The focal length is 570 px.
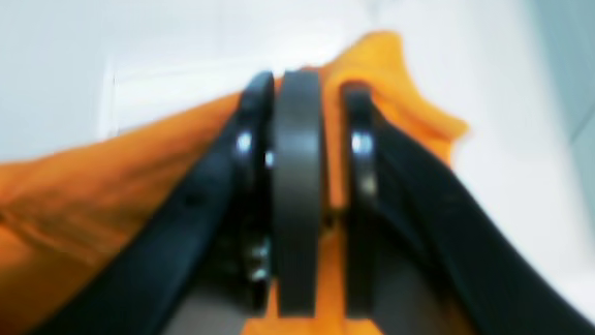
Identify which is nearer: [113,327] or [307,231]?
[113,327]

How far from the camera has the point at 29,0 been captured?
1.925 feet

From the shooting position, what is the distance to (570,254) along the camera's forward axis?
0.437m

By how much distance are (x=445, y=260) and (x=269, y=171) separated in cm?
3.6

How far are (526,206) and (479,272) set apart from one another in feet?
1.381

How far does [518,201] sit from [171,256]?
43.3cm

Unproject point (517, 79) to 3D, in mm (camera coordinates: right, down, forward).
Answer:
(199, -80, 504)

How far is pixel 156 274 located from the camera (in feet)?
0.233

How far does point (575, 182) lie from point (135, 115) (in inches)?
15.12

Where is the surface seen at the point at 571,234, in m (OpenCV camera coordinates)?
(0.219, 0.053, 0.444)

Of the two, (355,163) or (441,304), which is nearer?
(441,304)

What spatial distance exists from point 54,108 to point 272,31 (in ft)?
0.700

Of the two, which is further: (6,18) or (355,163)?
(6,18)

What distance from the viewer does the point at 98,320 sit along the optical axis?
65 mm

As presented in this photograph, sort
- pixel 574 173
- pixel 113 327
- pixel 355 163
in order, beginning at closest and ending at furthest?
1. pixel 113 327
2. pixel 355 163
3. pixel 574 173

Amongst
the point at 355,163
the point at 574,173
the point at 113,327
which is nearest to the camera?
the point at 113,327

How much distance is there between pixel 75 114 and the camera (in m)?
0.523

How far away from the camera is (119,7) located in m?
0.573

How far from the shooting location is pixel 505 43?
0.517 meters

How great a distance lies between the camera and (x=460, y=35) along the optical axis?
52.6 cm

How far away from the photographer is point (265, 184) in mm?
96

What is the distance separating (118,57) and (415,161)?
50.2cm

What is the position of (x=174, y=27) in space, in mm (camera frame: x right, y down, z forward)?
(-119, -136, 555)
